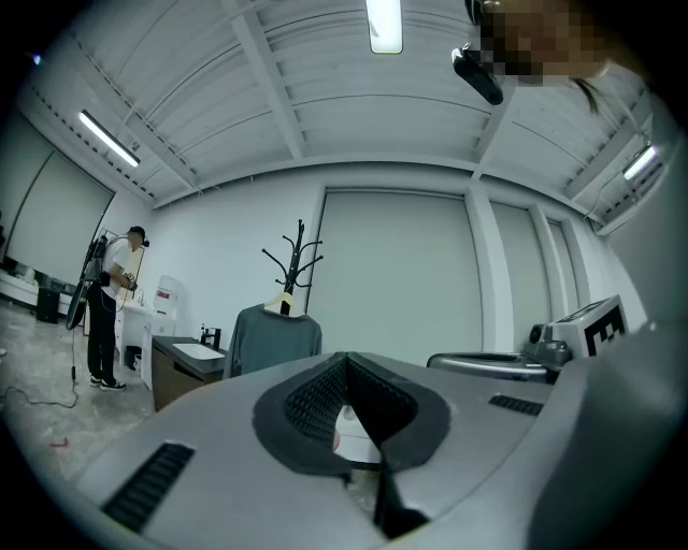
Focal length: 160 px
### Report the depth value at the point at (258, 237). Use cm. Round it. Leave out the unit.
163

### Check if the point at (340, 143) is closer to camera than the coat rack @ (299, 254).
no

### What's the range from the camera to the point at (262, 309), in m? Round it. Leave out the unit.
0.81

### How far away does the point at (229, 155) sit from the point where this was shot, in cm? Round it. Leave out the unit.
166

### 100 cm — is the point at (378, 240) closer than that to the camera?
no

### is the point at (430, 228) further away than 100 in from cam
no

